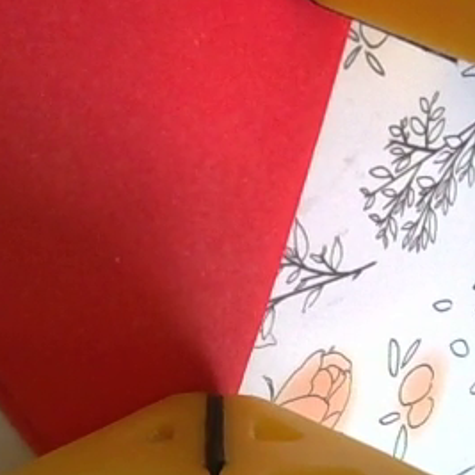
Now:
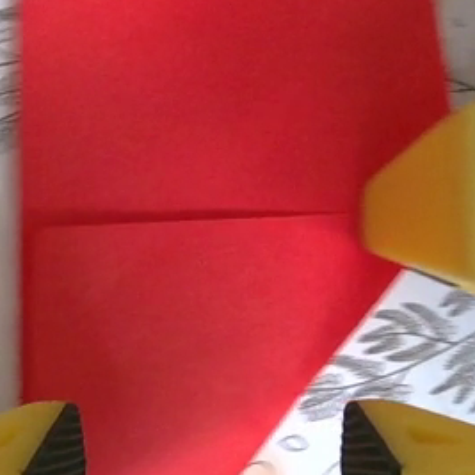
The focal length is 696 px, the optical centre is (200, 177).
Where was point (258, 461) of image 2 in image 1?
[425, 364]
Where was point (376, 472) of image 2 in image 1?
on the gripper
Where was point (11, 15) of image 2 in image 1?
out of view
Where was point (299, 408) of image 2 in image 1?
out of view
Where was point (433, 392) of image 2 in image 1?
out of view
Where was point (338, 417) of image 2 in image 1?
out of view
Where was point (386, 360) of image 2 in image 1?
out of view
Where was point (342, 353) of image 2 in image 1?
out of view
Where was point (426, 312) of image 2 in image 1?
out of view
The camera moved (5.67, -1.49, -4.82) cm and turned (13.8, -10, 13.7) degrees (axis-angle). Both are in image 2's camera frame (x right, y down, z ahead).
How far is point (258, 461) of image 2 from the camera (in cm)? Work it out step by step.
Match in image 1: (425, 364)
Lens distortion: small
Without the rotation = (425, 364) rotated by (-13.8, 10, -13.7) degrees = (667, 496)
Disparity in x = 667 - 258 = 409 px
Pixels from centre = 667 - 200 = 467 px
Depth = (focal length * move right - pixels from centre * move ahead) / disparity = (696 * 5.67 - 467 * (-4.82)) / 409 = (3946.32 - (-2250.94)) / 409 = 6197.26 / 409 = 15.2 cm
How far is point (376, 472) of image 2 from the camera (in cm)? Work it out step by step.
Match in image 1: it moves with the camera, so can't triangulate
Depth by eye ≈ 7.7 cm
